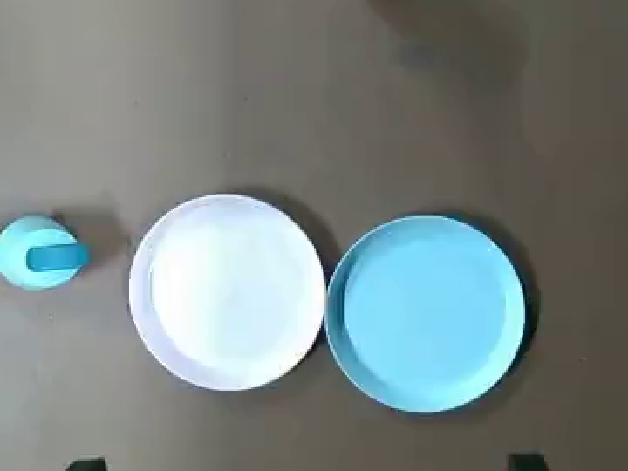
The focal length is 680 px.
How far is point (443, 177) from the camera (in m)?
0.627
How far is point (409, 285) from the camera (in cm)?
63.3
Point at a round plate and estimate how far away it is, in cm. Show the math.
Pixel: (227, 285)
Edges: (129, 293), (323, 293)
Size in the image = 323 - 129 = 194 px
Actual size ≈ 18.1 cm
Distance = focal length × actual size / size in the image = 680 × 18.1 / 194 = 63.4 cm
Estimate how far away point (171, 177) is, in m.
0.637
